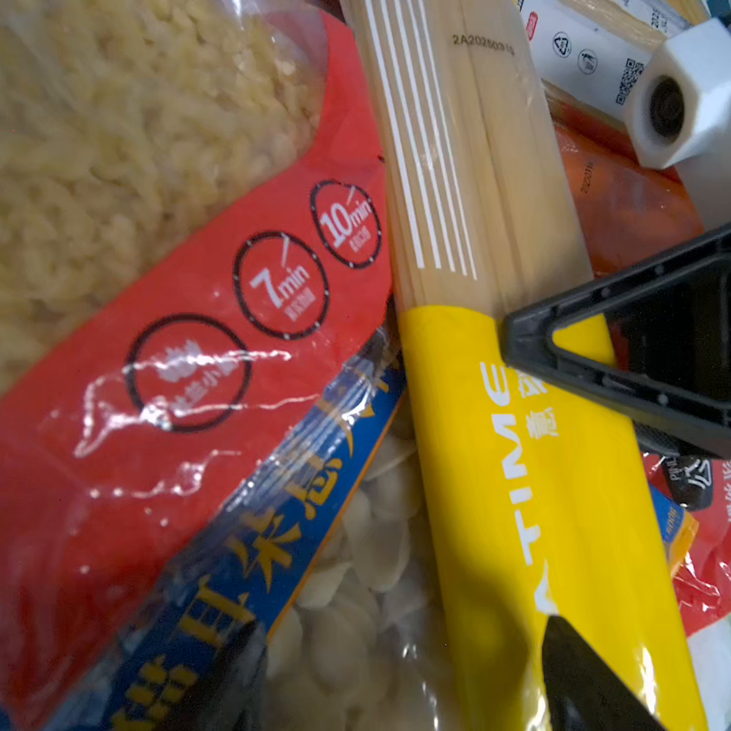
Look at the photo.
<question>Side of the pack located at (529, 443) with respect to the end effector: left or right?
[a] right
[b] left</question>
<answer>a</answer>
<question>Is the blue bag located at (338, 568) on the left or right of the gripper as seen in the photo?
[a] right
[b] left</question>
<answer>b</answer>
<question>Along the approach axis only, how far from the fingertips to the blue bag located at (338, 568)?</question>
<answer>1.8 centimetres.</answer>
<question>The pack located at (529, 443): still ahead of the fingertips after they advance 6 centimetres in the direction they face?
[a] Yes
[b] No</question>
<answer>b</answer>
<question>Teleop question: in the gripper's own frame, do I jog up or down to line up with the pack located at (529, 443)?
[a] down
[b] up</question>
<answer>b</answer>
